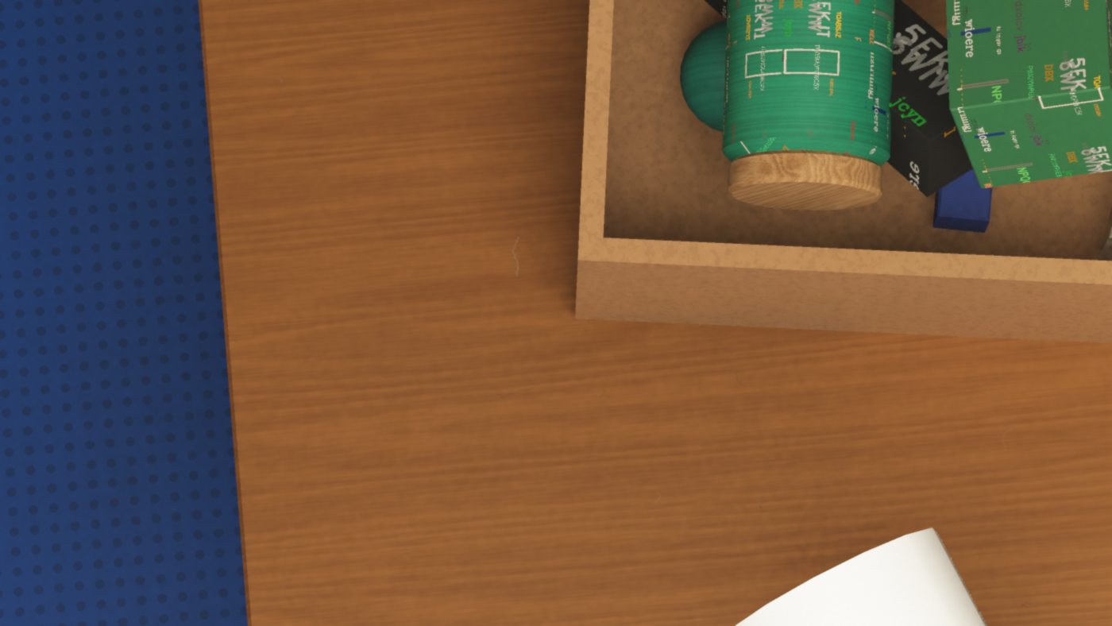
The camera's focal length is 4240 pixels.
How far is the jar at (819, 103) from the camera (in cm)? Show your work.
Real size ≈ 7.6 cm
Edge pixels: (724, 101), (888, 106)
Apparent size = √((888 - 724)² + (106 - 101)²) = 164 px
Distance = focal length · real size / apparent size = 4240 · 7.6 / 164 = 196.5 cm
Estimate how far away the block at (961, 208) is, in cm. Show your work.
Real size ≈ 2.8 cm
Edge pixels: (960, 229), (965, 173)
Apparent size = √((965 - 960)² + (229 - 173)²) = 56 px
Distance = focal length · real size / apparent size = 4240 · 2.8 / 56 = 212.0 cm
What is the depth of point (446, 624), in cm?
205.0
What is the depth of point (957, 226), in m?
2.085
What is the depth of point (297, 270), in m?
2.089
